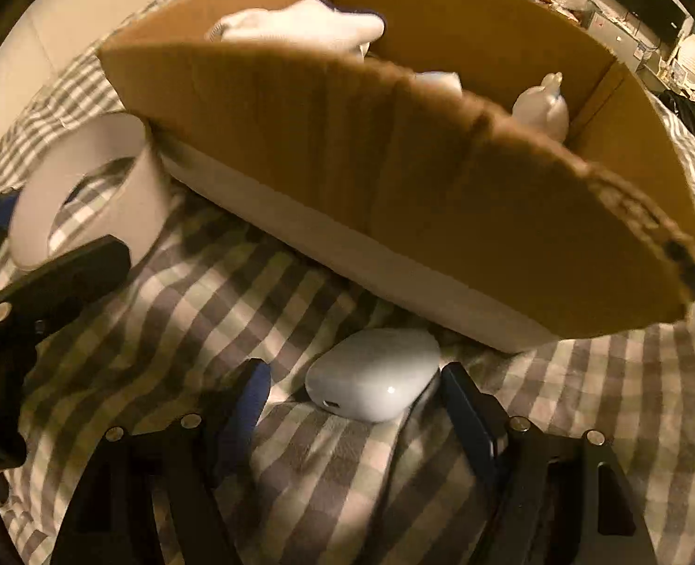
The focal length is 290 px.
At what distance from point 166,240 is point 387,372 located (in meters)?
0.115

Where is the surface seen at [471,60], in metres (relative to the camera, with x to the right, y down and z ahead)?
(0.087, -0.161, 0.146)

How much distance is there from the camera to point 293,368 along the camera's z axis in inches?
4.59

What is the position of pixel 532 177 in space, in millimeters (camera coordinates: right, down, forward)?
(28, -16, 36)

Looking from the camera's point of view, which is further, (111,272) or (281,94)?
(111,272)

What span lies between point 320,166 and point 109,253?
69 millimetres

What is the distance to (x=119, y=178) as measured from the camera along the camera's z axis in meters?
0.122

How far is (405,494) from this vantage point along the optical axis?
2.89 inches

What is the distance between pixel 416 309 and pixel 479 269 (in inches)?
1.82

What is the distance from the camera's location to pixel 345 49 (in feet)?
0.412

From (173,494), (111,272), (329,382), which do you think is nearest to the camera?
(173,494)

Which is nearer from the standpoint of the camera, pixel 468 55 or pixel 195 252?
pixel 195 252

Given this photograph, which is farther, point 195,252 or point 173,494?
point 195,252

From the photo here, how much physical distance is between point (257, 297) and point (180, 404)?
2.26 inches

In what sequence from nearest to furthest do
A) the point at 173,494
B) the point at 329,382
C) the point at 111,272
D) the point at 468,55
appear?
the point at 173,494
the point at 111,272
the point at 329,382
the point at 468,55

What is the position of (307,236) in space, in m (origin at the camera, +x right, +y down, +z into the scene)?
(-0.014, -0.016, 0.100)

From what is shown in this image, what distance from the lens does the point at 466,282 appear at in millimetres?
72

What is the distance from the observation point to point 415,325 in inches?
4.94

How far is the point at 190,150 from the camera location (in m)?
0.085

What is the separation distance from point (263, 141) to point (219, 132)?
18 millimetres

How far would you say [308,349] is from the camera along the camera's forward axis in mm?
122

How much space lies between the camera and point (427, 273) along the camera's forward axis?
7.9 cm

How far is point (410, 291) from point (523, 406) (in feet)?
0.208
